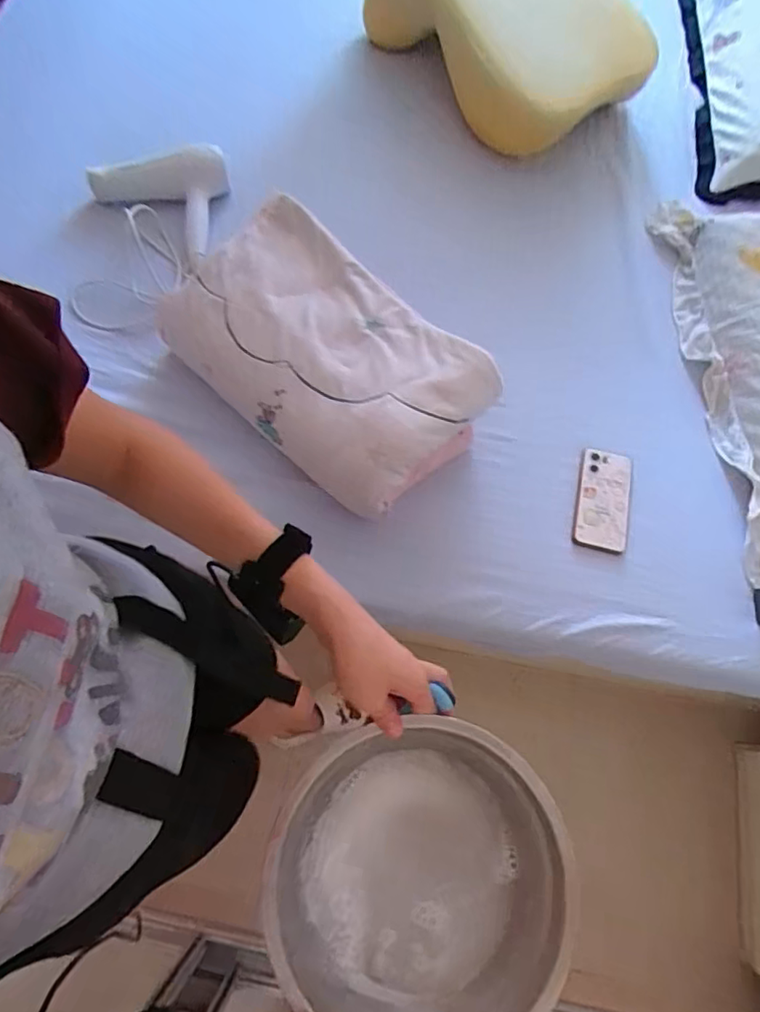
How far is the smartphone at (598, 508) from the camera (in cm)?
86.4
